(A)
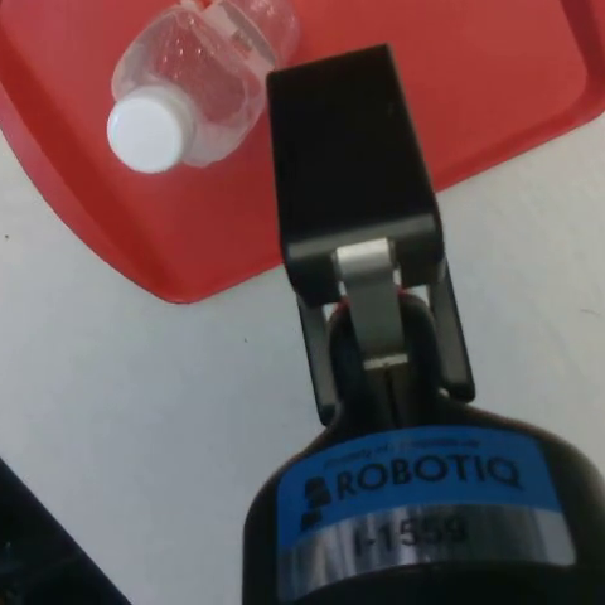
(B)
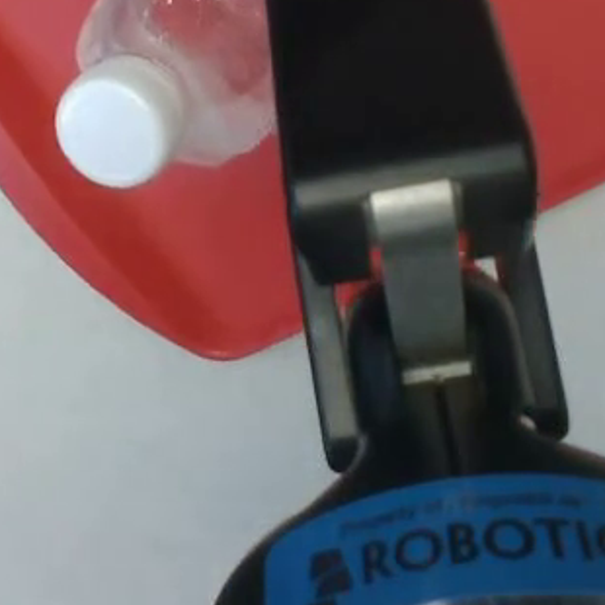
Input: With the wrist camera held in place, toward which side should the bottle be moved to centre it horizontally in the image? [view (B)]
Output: right
